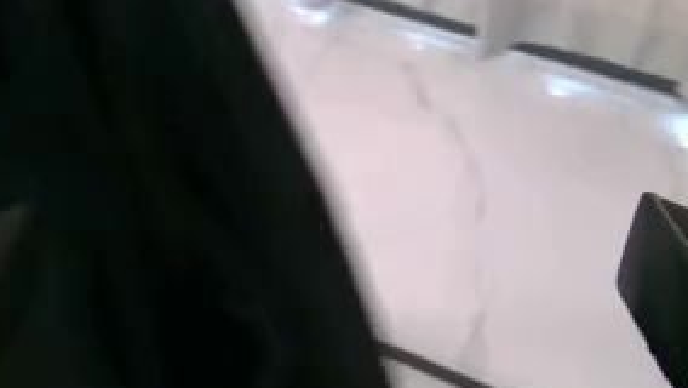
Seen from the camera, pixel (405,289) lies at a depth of 125 cm.
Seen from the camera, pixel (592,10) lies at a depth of 149 cm.
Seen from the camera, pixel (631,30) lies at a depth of 148 cm.
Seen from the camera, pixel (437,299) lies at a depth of 124 cm.
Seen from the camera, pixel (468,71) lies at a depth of 157 cm.
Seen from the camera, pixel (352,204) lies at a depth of 135 cm.
